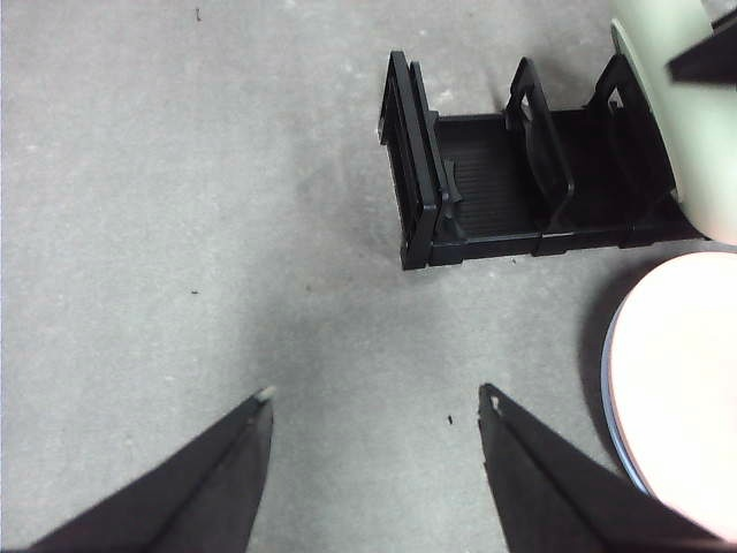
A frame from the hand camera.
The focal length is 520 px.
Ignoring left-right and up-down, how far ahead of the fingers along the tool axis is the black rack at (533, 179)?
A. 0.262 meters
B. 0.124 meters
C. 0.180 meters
A.
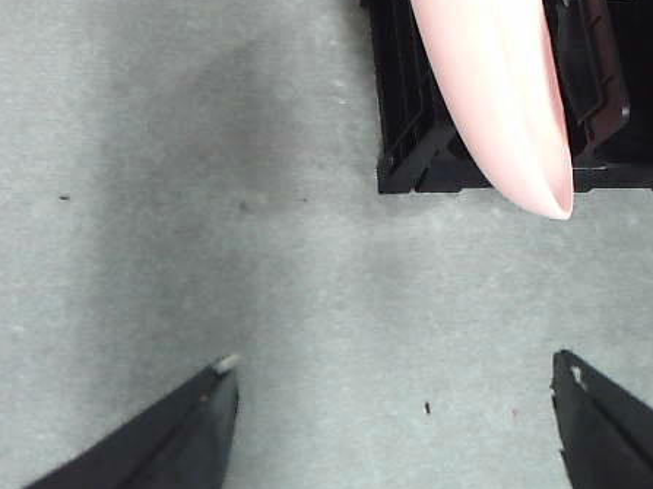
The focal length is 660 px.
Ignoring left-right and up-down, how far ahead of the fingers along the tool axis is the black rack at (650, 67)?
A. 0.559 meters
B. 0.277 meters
B.
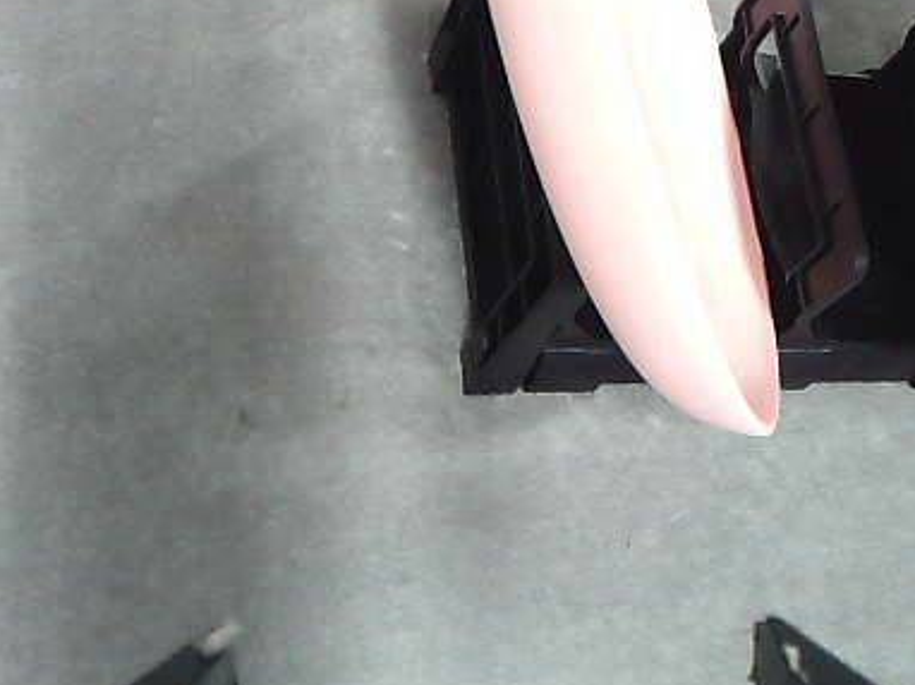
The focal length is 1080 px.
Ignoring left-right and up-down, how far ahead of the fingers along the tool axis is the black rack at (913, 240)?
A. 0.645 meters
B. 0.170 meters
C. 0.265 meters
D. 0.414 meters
C.
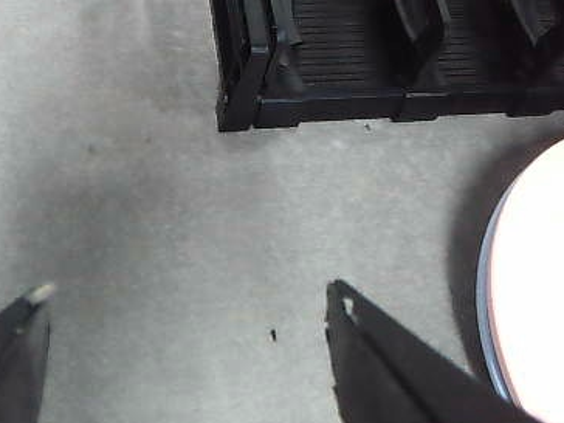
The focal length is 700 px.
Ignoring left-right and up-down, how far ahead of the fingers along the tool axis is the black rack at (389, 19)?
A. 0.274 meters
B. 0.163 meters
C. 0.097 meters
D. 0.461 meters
A.
